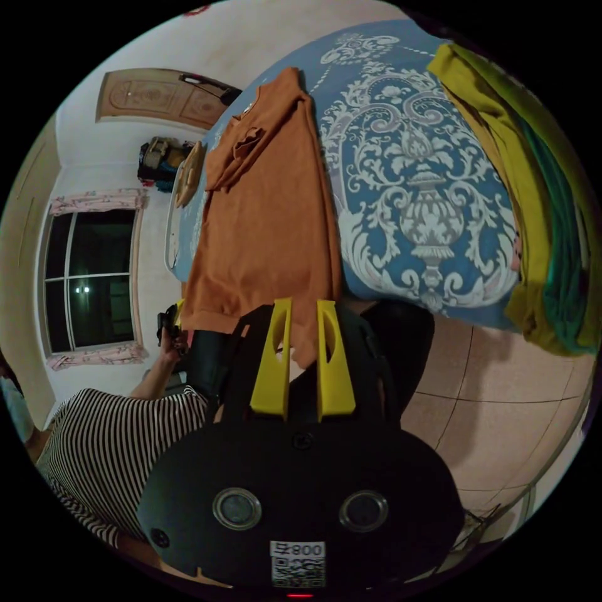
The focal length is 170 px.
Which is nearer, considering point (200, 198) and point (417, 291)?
point (417, 291)

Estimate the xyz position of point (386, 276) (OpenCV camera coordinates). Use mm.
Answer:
(107, -38, 205)

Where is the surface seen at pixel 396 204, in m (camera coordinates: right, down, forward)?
(0.122, -0.130, 0.184)

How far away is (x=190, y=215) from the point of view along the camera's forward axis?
0.892m

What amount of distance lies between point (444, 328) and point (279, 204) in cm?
76.0

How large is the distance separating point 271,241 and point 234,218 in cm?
21.0

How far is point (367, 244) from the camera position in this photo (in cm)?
21.5

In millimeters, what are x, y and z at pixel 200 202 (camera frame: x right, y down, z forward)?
(-539, -556, 749)

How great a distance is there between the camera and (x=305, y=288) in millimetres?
308

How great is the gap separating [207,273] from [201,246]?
0.431 feet

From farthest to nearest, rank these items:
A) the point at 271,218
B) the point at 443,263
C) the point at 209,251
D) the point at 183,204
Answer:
the point at 183,204
the point at 209,251
the point at 271,218
the point at 443,263

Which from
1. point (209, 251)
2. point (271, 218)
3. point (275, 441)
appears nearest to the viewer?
point (275, 441)

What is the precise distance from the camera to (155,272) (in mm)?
2587

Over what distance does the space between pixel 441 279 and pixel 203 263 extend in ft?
2.357

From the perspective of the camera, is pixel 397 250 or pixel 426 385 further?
pixel 426 385

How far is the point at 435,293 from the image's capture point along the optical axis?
0.571 feet

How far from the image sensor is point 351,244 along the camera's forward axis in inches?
9.14

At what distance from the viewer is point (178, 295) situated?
293.6 cm

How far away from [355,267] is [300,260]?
4.15 inches

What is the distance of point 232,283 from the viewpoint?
1.578 ft

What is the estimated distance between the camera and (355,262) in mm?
231

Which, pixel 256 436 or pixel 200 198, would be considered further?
pixel 200 198

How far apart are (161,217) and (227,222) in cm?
354.7
